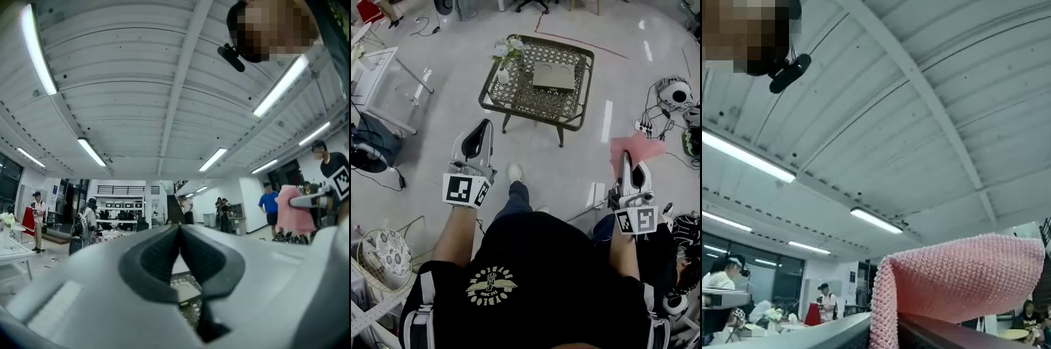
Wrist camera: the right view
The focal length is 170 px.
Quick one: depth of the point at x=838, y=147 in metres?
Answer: 2.16
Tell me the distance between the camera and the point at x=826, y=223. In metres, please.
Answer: 3.75
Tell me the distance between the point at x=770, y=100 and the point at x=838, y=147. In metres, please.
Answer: 0.89
